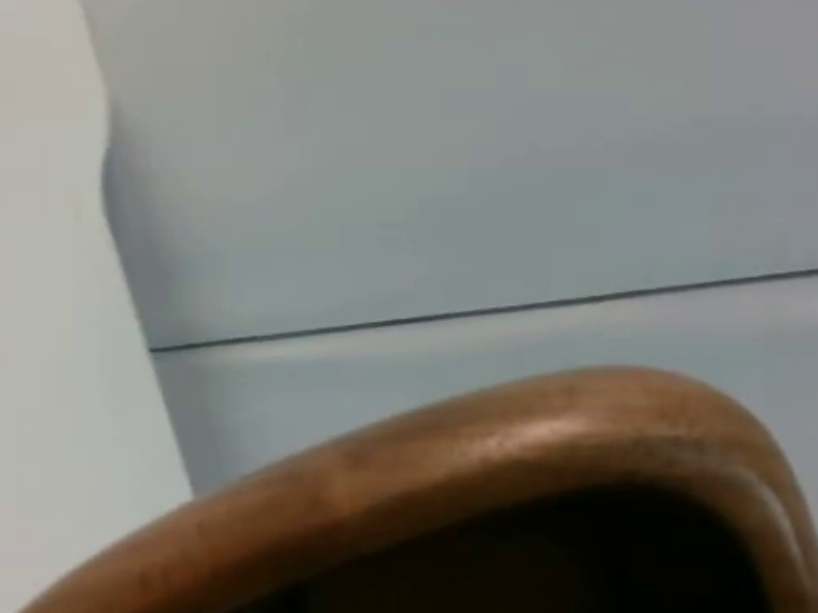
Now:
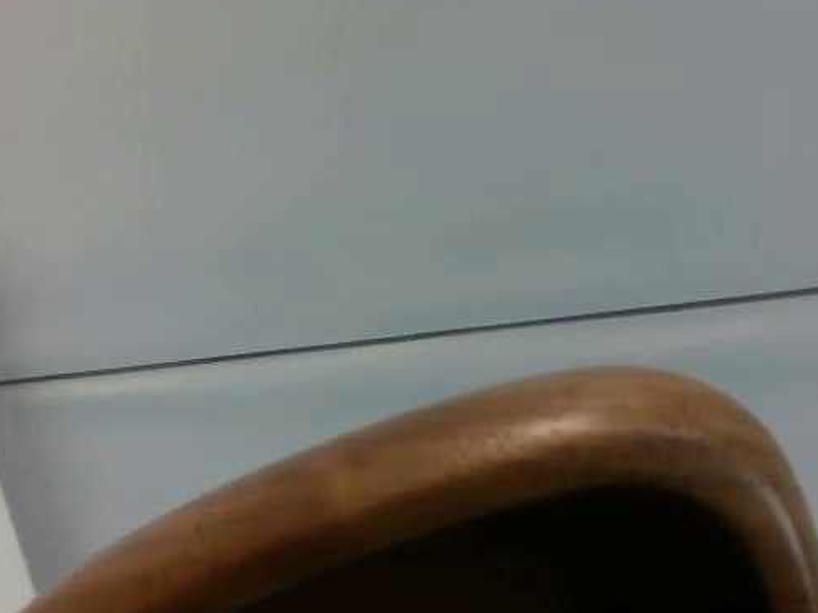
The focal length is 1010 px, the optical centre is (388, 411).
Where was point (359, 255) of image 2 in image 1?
[545, 207]
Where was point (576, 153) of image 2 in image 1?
[794, 85]
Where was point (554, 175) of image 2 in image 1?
[768, 111]
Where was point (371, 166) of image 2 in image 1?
[560, 110]
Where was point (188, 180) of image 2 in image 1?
[365, 134]
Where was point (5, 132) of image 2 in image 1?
[184, 91]
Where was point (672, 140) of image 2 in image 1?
out of view
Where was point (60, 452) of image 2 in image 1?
[237, 416]
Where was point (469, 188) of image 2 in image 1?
[669, 130]
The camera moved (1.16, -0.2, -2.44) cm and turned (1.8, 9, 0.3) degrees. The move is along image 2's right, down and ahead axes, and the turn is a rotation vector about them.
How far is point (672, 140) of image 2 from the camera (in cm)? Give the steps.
Same point in image 1: out of view, so can't triangulate
Depth by eye ≈ 46.9 cm
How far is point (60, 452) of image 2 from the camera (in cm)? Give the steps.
Same point in image 1: (237, 416)
Lens distortion: small
With the camera's turn undone = (237, 416) rotated by (-1.8, -9, -0.3) degrees = (69, 450)
Parallax in x = 69 − 60 = 9 px, too small to triangulate
Depth by eye ≈ 59.0 cm
